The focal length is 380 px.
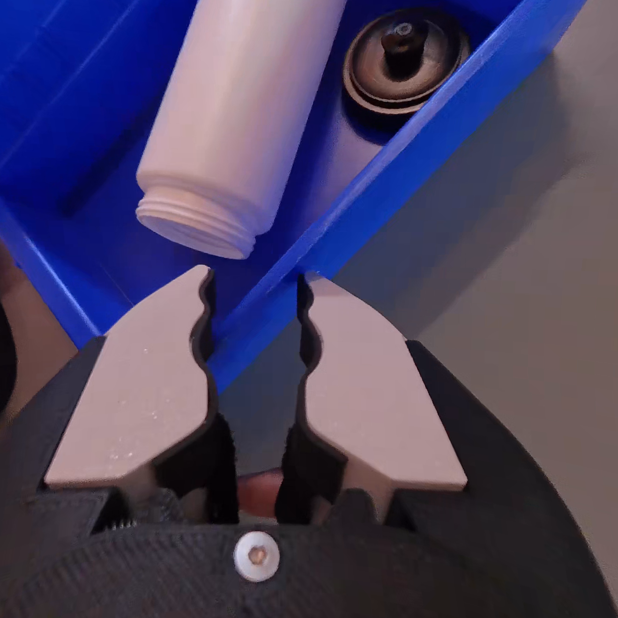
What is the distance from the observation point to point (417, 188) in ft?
0.651

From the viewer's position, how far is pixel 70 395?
72 millimetres

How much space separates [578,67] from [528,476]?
8.84 inches

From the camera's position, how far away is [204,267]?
11.8 cm

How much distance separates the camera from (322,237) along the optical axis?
0.416 feet

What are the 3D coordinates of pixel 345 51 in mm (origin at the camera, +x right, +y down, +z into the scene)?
(19, -153, 223)

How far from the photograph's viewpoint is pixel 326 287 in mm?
117

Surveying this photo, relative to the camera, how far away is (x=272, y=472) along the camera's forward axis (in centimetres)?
20.3

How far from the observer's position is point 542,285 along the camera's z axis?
0.644 feet

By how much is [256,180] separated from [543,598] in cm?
15.0

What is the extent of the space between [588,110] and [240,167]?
6.91 inches

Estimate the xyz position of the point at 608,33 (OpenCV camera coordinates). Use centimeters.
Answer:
(14.5, -13.8, 20.8)

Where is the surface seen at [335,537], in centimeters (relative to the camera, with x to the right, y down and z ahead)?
(0.3, 3.1, 5.4)

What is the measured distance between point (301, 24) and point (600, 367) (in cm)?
19.7

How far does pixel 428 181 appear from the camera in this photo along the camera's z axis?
0.212 meters

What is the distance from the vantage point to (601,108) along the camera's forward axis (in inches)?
8.00
